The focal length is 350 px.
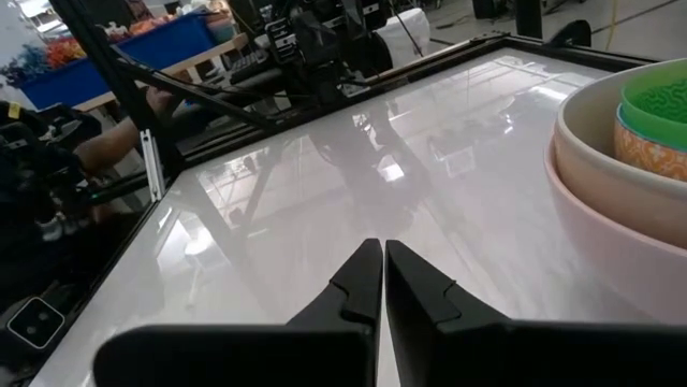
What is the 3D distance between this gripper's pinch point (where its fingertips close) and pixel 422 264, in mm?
27

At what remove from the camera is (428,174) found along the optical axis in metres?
0.380

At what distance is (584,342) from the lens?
3.4 centimetres

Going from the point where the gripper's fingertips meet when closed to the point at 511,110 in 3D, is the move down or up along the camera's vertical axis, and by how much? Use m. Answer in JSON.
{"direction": "up", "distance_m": 0.124}

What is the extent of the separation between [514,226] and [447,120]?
0.735ft

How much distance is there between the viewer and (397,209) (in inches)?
13.78

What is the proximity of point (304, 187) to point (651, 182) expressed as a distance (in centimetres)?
36.2

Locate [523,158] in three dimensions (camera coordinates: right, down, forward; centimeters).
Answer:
(17.8, -3.6, 34.5)

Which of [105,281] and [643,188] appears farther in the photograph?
[105,281]

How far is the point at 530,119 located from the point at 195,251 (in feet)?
1.386

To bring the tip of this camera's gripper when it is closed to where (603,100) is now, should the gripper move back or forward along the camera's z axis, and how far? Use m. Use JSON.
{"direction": "forward", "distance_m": 0.107}

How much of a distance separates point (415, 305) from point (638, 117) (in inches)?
7.26

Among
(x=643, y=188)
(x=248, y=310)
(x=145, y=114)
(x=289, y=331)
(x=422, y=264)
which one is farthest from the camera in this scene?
(x=145, y=114)

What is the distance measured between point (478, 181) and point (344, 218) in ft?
0.460

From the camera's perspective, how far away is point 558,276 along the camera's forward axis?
230 millimetres

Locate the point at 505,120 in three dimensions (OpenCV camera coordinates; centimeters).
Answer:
(19.3, -8.9, 41.6)

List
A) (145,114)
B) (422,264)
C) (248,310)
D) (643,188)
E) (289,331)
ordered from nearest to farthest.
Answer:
(289,331), (422,264), (643,188), (248,310), (145,114)

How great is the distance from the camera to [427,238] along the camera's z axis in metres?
0.303

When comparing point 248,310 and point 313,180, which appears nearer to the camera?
point 248,310

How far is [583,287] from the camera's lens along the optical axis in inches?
8.63

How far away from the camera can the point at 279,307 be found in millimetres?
297

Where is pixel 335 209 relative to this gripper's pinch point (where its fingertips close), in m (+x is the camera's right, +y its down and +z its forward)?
(-0.020, -0.003, 0.281)

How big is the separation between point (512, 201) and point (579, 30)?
400 mm

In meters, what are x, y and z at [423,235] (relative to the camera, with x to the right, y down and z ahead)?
(0.070, 0.036, 0.308)

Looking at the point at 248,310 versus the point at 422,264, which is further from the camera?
the point at 248,310

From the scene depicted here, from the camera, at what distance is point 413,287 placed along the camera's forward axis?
72mm

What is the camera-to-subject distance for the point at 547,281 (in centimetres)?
23.1
